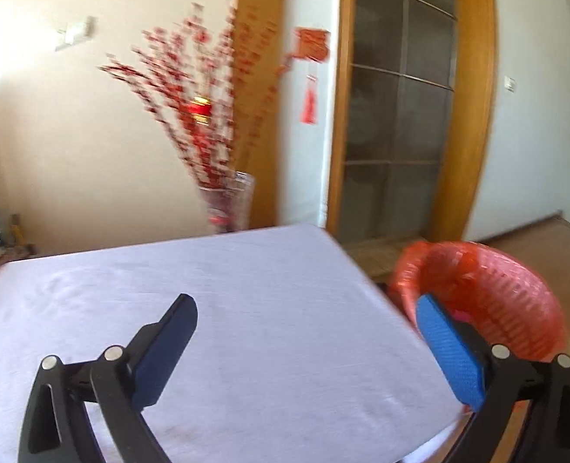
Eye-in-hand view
Find the depth of the white tablecloth at (231, 296). No need to be exact. Write numbers in words.
=> thirty-two centimetres
Is the bin at (514, 296) at less than 60 centimetres from the camera? (Y/N)
=> Y
What's the as-the-crow-flies distance from the white tablecloth at (231, 296) to the bin at (514, 296)? No need to be exact. Write numbers in words.
=> forty-eight centimetres
Which lies at the greater depth: the surface at (313, 258) or the surface at (369, 292)?
=> the surface at (313, 258)
What's the distance from my viewpoint to the surface at (299, 77)? No need to be exact. Write numbers in words.
=> eighty-one centimetres
From the camera's point of view, how much farther is the surface at (502, 150) than the surface at (165, 34)? No need to be exact. Write numbers in words.
=> sixty-four centimetres
I'd like the distance from the camera to the surface at (274, 370). No need to be exact. Write numbers in words.
=> twenty-three centimetres
